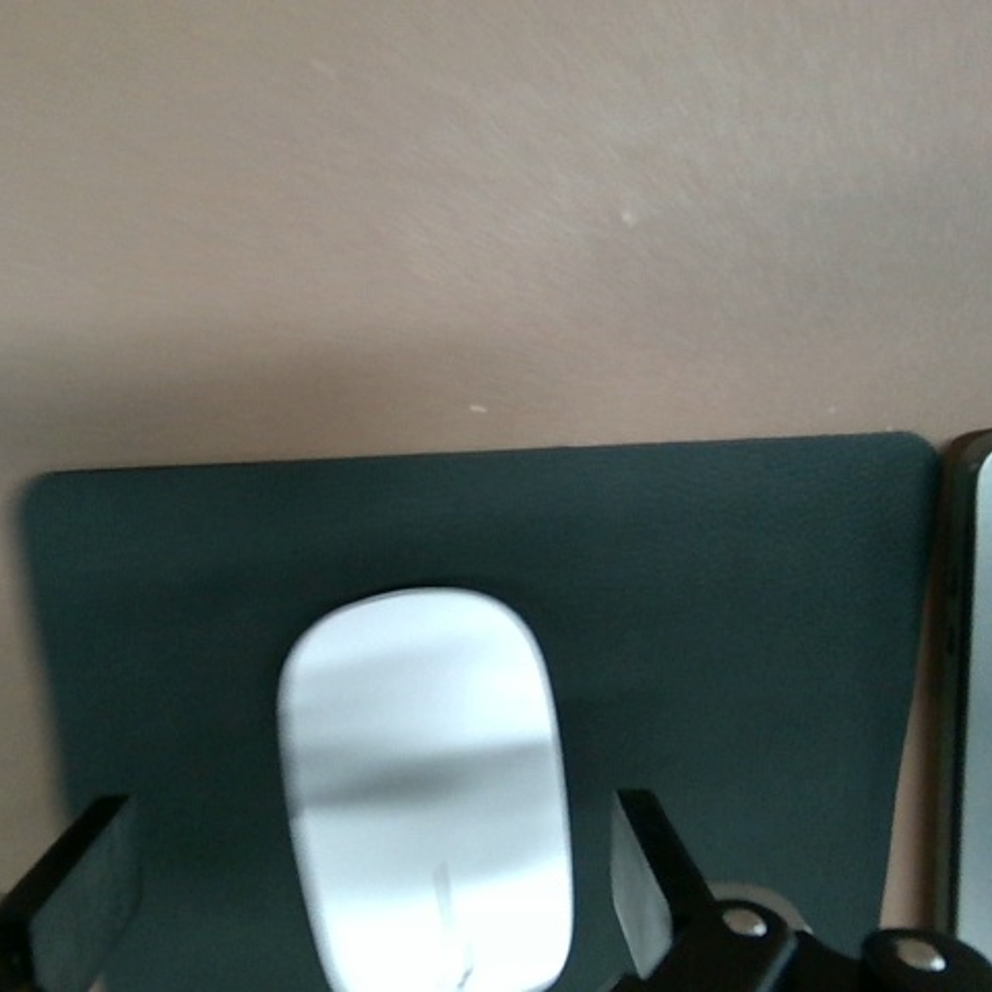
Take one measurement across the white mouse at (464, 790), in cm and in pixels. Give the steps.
Actual span ≈ 6.1 cm
Opposite edges: (287, 810), (565, 780)
Span in the image = √((565 - 287)² + (810 - 780)²) = 280 px
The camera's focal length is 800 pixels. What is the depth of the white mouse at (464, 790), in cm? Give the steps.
Distance from the camera = focal length × actual span / span in the image = 800 × 6.1 / 280 = 17.4 cm
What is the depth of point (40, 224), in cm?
15.7
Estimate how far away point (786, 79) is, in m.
0.161
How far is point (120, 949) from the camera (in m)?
0.200
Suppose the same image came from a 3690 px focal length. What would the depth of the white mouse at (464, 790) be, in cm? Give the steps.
Distance from the camera = focal length × actual span / span in the image = 3690 × 6.1 / 280 = 80.4 cm
